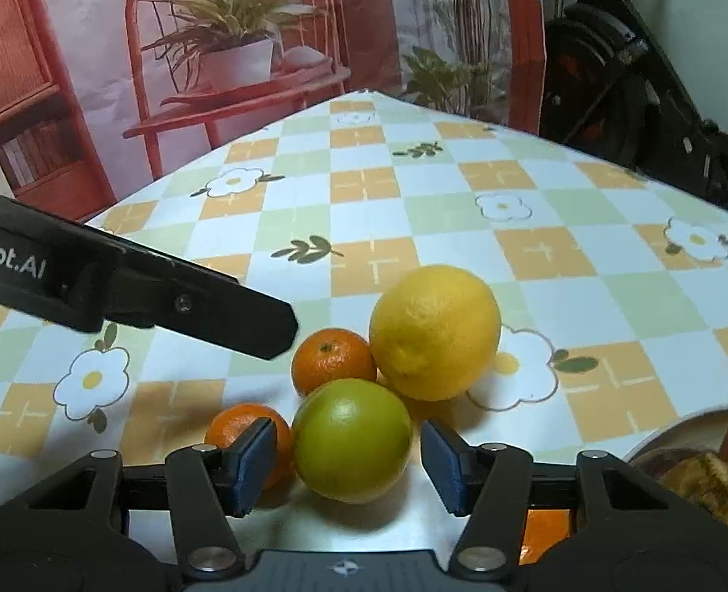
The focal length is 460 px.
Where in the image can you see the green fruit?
[351, 440]

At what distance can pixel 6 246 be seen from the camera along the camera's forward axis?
6.9cm

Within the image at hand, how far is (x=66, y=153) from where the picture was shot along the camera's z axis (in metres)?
0.712

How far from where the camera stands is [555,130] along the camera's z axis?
111.6 cm

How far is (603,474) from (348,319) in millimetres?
182

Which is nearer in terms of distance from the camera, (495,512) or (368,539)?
(495,512)

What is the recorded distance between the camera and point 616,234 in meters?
0.283

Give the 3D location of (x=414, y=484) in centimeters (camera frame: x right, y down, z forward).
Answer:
(2.1, 7.5, 17.2)

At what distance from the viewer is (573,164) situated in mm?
366

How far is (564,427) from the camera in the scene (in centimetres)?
18.2

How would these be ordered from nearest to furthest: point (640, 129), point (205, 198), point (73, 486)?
point (73, 486) < point (205, 198) < point (640, 129)

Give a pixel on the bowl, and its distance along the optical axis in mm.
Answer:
(676, 430), 144 mm

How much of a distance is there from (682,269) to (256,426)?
0.279m

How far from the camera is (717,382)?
0.183 metres

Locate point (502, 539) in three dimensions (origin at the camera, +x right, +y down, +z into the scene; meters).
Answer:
(0.021, 0.036, 0.060)

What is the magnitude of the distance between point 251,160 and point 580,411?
370mm

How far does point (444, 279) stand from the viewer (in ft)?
0.597

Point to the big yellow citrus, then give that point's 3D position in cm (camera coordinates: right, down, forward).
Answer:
[434, 333], at (2.6, 1.4, 16.9)

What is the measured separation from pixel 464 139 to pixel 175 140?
61.9cm

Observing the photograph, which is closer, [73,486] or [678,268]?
[73,486]
